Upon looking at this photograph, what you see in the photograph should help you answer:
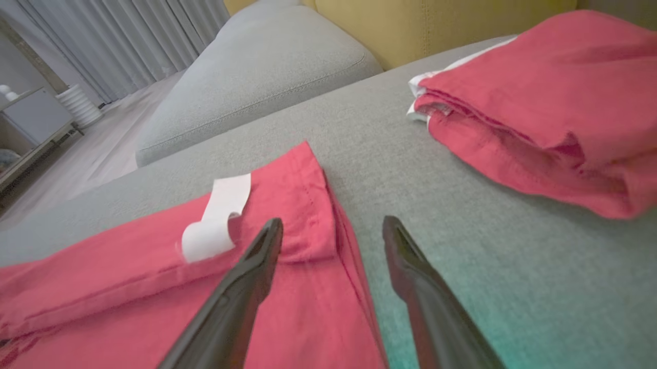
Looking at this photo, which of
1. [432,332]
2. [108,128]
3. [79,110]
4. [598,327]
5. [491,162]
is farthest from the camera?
[79,110]

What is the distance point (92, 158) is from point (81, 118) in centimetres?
124.2

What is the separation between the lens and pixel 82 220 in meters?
0.247

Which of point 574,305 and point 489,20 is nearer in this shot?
point 574,305

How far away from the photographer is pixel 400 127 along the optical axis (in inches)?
7.69

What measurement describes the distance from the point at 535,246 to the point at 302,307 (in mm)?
106

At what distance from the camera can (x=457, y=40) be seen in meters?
0.400

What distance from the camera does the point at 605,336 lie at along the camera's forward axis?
8.3cm

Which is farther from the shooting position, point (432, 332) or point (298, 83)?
point (298, 83)

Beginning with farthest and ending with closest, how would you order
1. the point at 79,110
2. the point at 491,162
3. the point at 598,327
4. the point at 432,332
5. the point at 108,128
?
the point at 79,110 > the point at 108,128 > the point at 491,162 > the point at 598,327 > the point at 432,332

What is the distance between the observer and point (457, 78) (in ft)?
0.529

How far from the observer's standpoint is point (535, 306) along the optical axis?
95mm

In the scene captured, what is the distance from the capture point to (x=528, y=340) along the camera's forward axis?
0.292 ft

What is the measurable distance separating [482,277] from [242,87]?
1.714 feet

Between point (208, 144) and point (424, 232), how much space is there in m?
0.265

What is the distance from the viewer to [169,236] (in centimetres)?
14.8

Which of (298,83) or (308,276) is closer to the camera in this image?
(308,276)

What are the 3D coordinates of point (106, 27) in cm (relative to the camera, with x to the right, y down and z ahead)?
(-244.1, -195.0, 262.5)

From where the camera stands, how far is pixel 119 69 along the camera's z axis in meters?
2.902

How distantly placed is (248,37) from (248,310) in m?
0.968

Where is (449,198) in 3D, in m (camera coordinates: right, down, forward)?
(0.066, -0.004, 0.137)

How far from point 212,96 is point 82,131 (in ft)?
9.740

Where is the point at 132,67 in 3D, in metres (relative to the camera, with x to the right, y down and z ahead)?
(-2.346, -1.635, 2.920)
